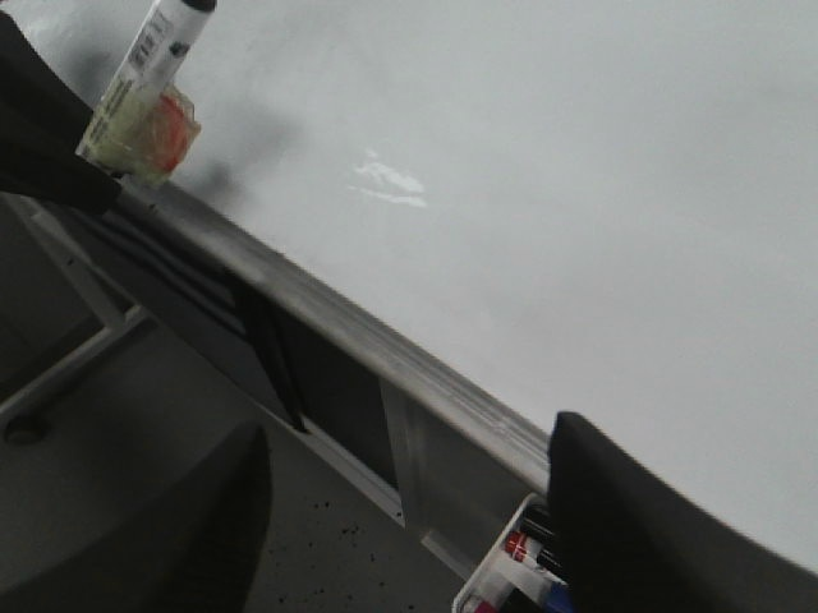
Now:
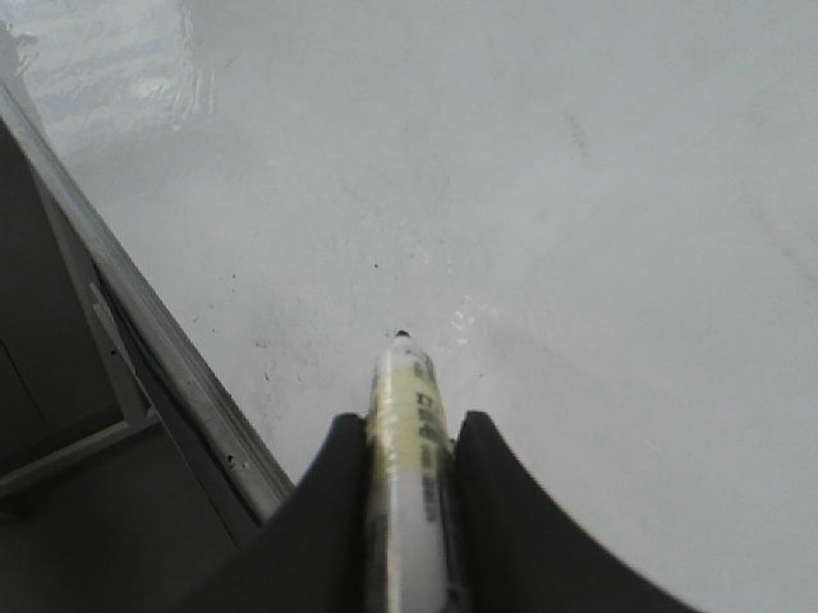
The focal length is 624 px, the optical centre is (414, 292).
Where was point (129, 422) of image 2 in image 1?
[111, 327]
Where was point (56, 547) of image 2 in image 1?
[81, 452]
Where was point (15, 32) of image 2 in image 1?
out of view
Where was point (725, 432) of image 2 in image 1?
[527, 3]
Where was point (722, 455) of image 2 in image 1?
[527, 23]
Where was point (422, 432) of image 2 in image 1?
moved
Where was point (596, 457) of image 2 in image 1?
[437, 71]
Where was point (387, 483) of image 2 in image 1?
moved
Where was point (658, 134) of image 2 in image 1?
out of view
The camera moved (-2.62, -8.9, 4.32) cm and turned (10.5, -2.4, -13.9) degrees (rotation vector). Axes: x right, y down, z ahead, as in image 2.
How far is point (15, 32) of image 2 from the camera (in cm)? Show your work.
In image 1: out of view, so can't triangulate
Depth by eye ~ 52.6 cm
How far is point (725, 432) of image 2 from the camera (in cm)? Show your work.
In image 1: (527, 3)
Lens distortion: small
With the camera's turn undone = (527, 3) rotated by (-10.5, 2.4, 13.9) degrees = (596, 165)
Shift in y = 165 - 432 = -267 px
Pixels from centre = 165 - 292 = -127 px
Depth = (focal length * move down - pixels from centre * move ahead) / shift = (624 * (-8.9) - (-127) * 4.32) / (-267) = (-5553.6 - (-548.64)) / (-267) = -5004.96 / (-267) = 18.7 cm
